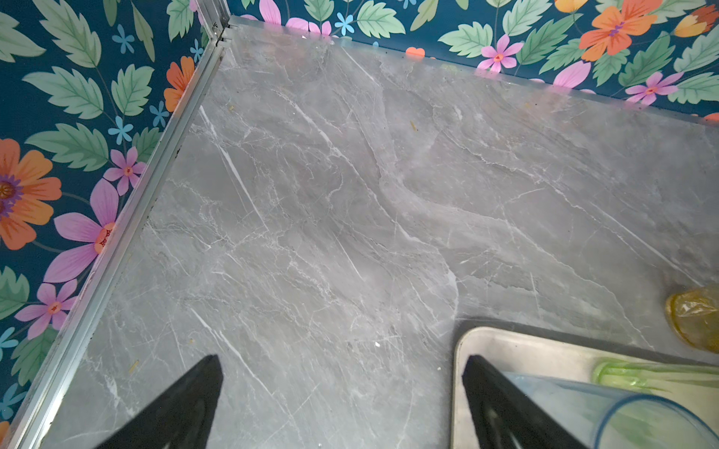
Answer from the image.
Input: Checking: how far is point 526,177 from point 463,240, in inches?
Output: I get 5.3 in.
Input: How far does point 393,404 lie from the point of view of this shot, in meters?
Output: About 0.260 m from the camera.
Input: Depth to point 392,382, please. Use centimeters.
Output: The depth is 26.6 cm.
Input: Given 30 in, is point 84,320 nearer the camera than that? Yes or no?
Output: Yes.
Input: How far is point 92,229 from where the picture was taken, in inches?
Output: 12.8 in.
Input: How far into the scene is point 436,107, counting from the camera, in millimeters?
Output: Estimated at 380 mm.
